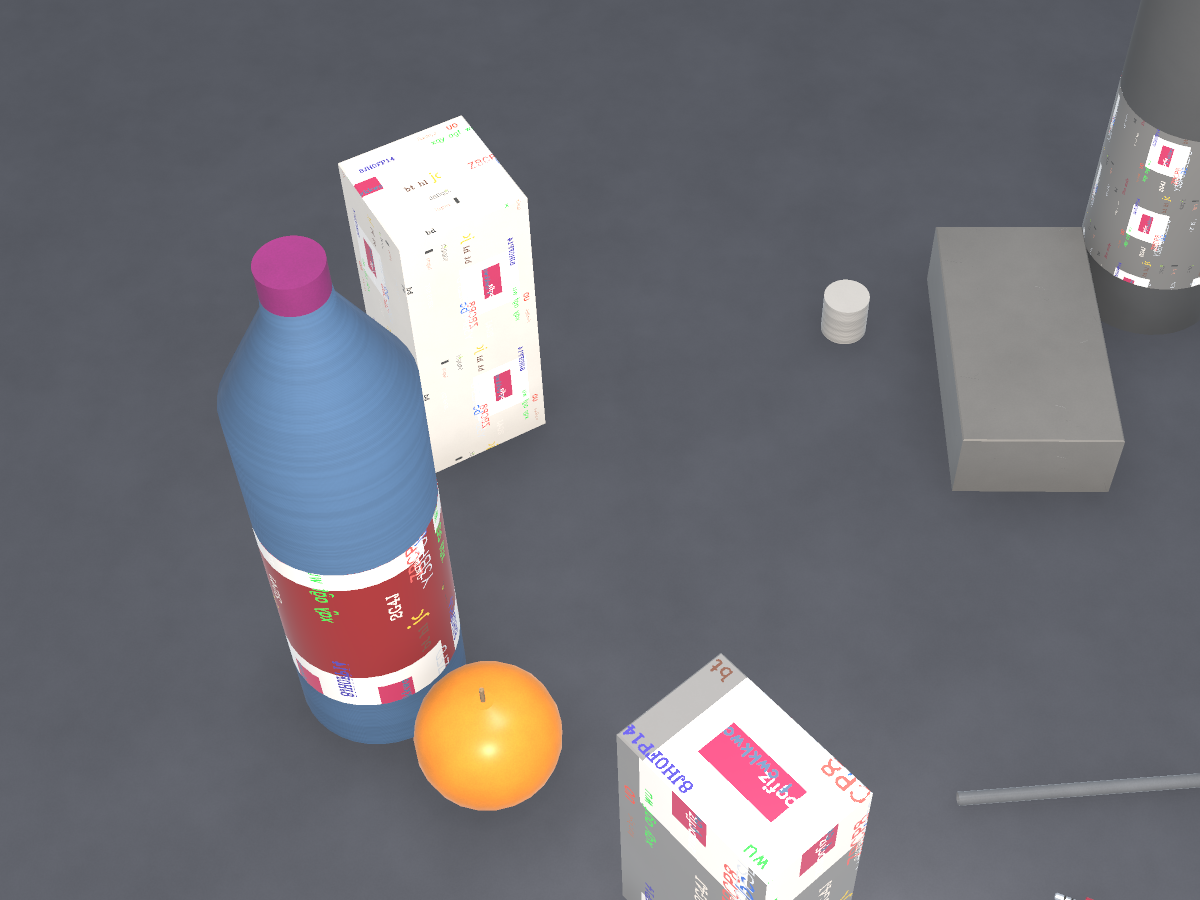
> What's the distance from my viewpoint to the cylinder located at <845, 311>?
1059 mm.
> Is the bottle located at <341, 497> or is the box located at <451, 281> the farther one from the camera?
The box.
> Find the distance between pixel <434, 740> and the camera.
852 mm.
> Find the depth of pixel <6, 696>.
941 mm.
